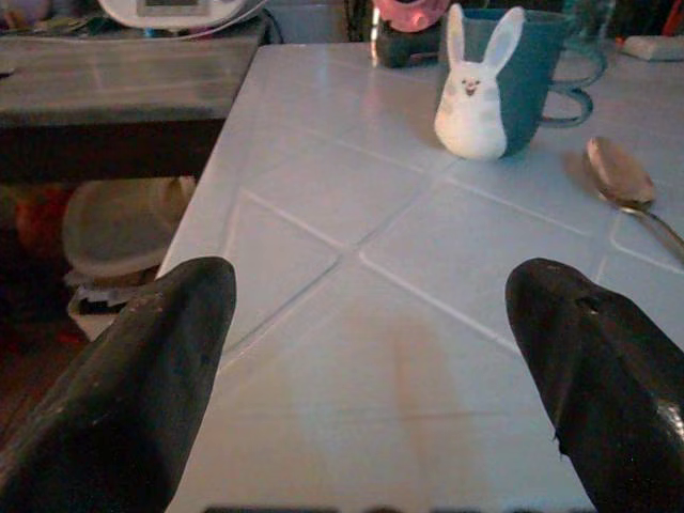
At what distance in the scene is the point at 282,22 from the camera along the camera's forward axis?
2.999ft

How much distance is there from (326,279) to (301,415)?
0.259 ft

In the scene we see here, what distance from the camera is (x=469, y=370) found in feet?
0.560

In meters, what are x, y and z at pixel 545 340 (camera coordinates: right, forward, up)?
(0.038, 0.085, -0.017)

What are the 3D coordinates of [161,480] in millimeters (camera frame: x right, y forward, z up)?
(-29, 66, -35)

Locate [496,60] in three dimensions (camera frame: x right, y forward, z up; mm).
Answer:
(95, 278, 125)

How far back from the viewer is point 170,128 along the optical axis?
452 mm

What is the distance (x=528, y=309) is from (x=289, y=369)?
10.6 cm

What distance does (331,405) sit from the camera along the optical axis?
0.158 meters

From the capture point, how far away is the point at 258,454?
14.1 cm

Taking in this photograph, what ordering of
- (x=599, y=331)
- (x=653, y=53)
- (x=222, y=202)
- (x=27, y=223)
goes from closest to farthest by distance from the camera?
(x=599, y=331) → (x=222, y=202) → (x=653, y=53) → (x=27, y=223)

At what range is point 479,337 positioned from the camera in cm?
18.6

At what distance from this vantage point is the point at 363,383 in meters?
0.166

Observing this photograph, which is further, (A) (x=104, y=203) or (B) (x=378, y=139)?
(A) (x=104, y=203)

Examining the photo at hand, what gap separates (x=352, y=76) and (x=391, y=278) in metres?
0.368

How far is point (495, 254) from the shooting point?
0.235 m

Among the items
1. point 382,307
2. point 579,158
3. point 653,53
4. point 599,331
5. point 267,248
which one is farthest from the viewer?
point 653,53

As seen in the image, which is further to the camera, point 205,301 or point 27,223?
point 27,223

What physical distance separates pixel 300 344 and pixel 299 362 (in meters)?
0.010

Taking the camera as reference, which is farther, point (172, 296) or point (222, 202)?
point (222, 202)

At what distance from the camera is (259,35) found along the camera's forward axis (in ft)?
2.230

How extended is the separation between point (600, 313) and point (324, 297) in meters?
0.146

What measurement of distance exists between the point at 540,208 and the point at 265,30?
0.651 meters
